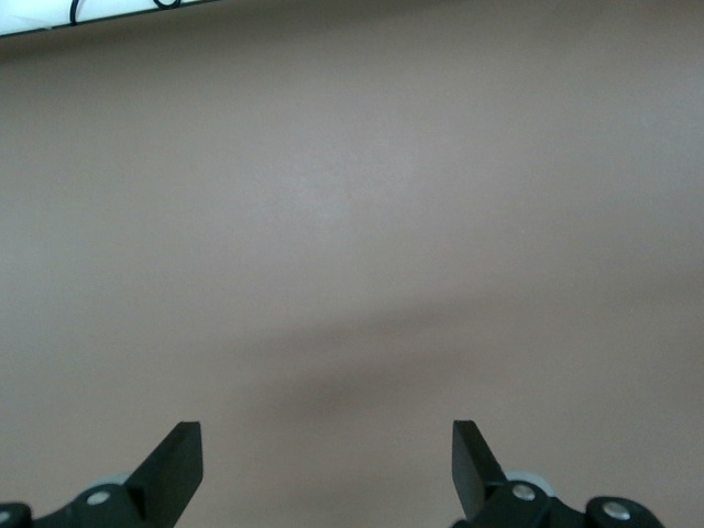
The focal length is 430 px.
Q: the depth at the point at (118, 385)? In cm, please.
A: I'd estimate 56.1 cm.
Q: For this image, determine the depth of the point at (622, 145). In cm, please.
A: 54.4 cm, roughly.
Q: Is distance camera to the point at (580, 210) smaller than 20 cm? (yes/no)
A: no
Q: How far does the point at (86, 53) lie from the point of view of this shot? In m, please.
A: Somewhere near 0.529 m.
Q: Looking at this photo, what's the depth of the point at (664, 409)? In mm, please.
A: Its depth is about 570 mm.
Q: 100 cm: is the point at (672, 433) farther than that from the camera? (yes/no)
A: no
